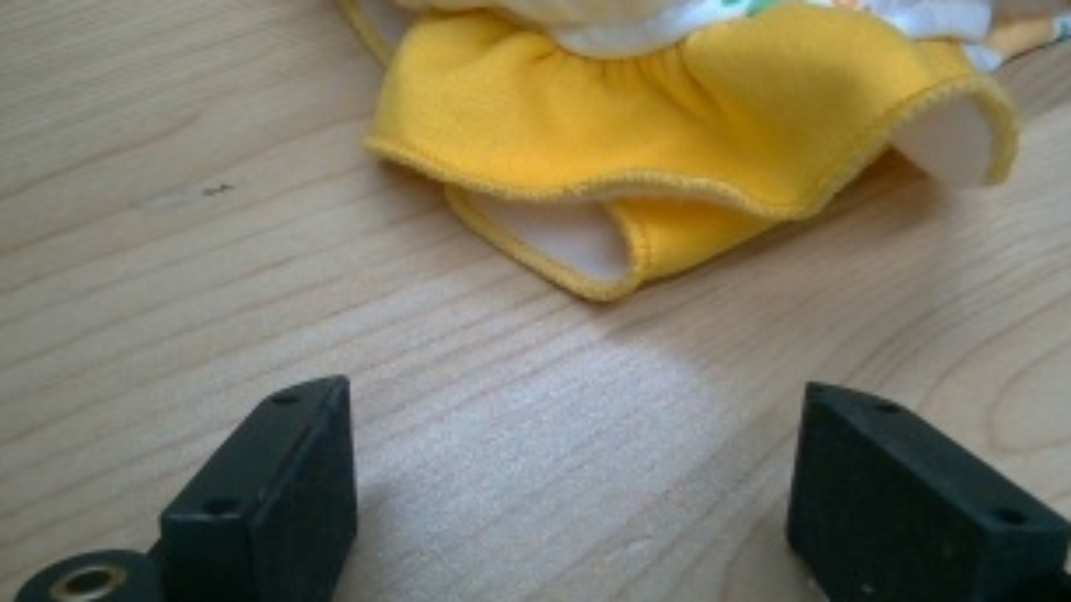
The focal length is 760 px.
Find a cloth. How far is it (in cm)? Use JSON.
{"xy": [621, 159], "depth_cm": 12.3}
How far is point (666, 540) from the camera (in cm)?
10.6
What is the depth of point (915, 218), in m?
0.135
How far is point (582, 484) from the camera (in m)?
0.110
